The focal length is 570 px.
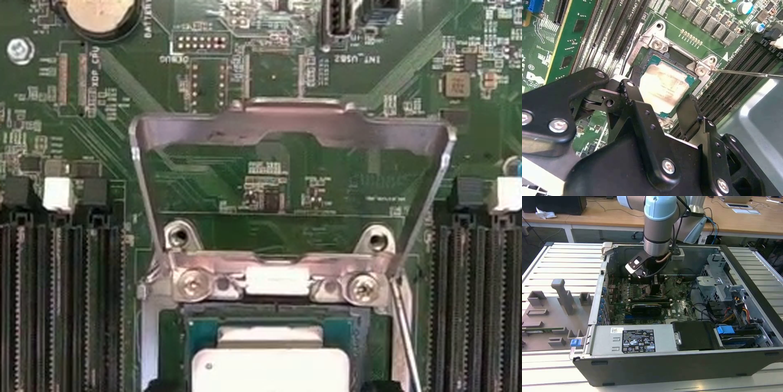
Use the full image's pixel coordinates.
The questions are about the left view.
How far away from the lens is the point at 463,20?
0.528ft

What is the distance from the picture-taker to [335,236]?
162mm

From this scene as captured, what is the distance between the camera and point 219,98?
161 mm

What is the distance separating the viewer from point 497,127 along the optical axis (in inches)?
6.38

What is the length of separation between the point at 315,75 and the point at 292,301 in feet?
0.208

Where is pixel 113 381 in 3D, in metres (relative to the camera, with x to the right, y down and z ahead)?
(-0.042, 0.053, 0.162)

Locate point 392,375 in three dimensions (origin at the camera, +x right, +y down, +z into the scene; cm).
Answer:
(3.7, 5.0, 16.3)

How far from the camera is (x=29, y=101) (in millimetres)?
160

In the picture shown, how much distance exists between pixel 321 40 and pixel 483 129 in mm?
52

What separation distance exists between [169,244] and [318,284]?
0.043m

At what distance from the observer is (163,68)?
16.0 centimetres

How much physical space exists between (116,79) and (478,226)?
0.109 meters

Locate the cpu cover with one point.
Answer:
(296, 118)

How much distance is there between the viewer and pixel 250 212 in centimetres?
16.2

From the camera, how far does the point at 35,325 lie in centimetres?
16.0
